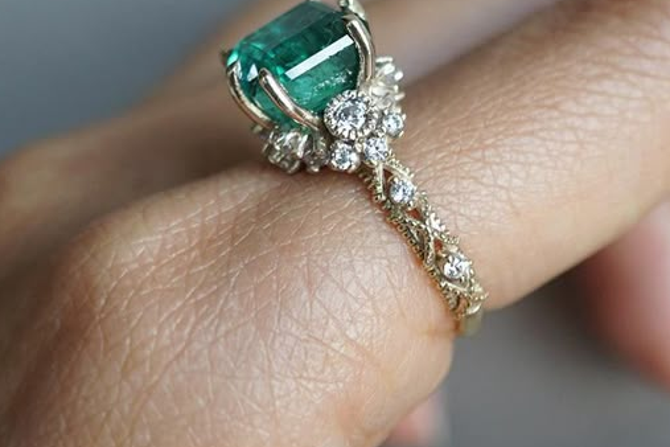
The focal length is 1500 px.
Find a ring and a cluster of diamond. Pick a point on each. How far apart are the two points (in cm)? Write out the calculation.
Ring: pixel (346, 126), depth ~ 10.3 cm
Cluster of diamond: pixel (348, 130), depth ~ 10.3 cm
Offset in the image plane ~ 0.0 cm
Depth offset = 10.3 - 10.3 = 0.0 cm
Total distance = sqrt(offset in the image plane**2 + depth offset**2) = sqrt(0.0**2 + 0.0**2) = 0.0 cm
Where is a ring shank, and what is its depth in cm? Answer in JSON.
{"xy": [428, 240], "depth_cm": 10.0}
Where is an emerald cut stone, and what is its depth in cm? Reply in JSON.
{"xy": [299, 57], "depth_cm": 10.5}
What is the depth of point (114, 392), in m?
0.098
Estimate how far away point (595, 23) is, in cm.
10.9
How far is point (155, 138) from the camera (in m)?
0.125
